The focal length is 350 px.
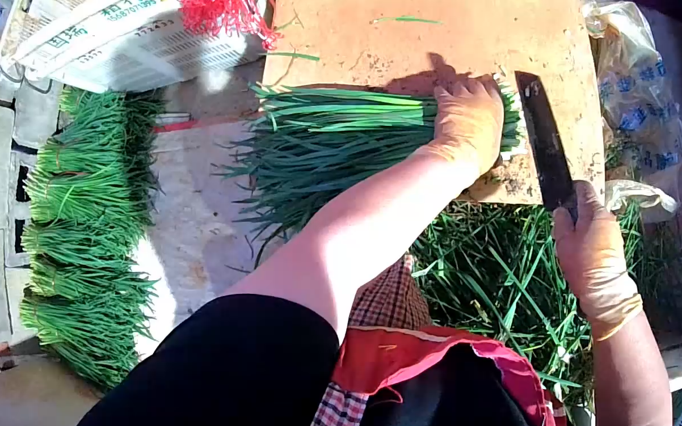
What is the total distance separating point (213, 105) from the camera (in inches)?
32.36

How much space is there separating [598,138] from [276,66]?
1.738ft

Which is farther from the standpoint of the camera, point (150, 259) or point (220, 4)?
point (150, 259)

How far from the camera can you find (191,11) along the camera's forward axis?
42.3cm

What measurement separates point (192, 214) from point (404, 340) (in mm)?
713

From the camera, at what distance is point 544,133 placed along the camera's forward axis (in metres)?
0.33

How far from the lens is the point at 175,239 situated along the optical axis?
0.83 metres

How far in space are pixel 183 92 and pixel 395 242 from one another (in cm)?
80.8

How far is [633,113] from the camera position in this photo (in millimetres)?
553

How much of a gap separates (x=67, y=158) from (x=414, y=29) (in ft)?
3.21

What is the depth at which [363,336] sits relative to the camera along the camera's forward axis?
0.25 m

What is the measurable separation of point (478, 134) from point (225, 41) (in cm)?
59.4

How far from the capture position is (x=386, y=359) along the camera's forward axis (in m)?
0.23

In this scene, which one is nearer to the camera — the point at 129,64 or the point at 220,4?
the point at 220,4

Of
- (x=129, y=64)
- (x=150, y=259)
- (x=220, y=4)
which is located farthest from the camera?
(x=150, y=259)

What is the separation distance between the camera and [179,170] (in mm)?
836

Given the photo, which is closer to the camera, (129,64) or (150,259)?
(129,64)

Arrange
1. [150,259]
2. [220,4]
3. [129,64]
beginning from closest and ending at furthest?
1. [220,4]
2. [129,64]
3. [150,259]

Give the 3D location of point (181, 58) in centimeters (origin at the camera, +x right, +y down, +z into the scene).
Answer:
(-38.2, -35.9, 70.8)

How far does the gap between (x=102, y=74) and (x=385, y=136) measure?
751 mm

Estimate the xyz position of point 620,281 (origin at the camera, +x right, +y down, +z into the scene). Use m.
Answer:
(0.244, 0.070, 0.229)

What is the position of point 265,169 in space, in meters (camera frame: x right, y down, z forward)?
(-0.103, -0.058, 0.464)

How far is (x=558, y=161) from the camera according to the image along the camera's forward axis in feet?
1.03
